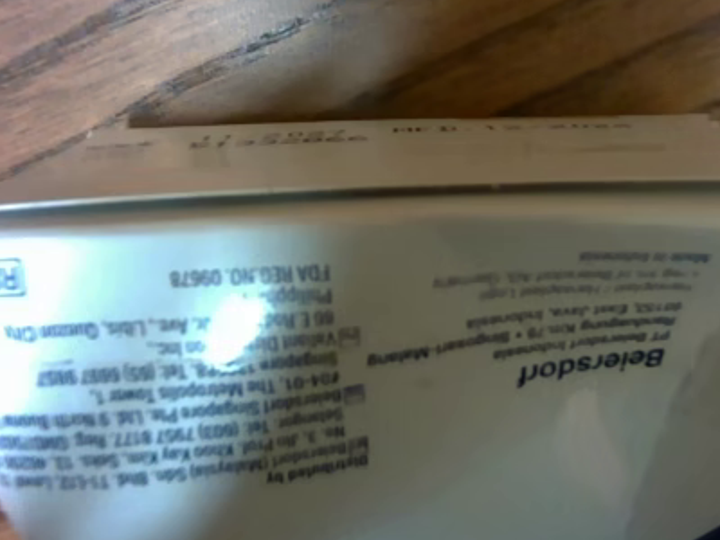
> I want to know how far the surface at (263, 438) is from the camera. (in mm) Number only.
51
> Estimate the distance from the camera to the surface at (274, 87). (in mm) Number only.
78
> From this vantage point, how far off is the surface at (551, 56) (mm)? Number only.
72
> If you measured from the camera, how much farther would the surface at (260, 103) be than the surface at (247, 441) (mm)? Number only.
29
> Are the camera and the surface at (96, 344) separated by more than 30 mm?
yes
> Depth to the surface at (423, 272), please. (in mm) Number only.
45
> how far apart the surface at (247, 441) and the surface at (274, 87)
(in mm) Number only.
47
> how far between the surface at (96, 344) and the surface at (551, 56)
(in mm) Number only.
61
